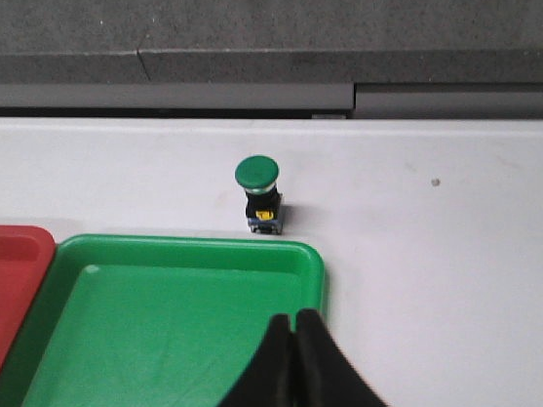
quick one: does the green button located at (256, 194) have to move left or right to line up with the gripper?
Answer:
Right
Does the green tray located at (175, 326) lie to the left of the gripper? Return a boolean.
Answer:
True
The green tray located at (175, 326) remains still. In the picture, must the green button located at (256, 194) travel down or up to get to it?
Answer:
Down
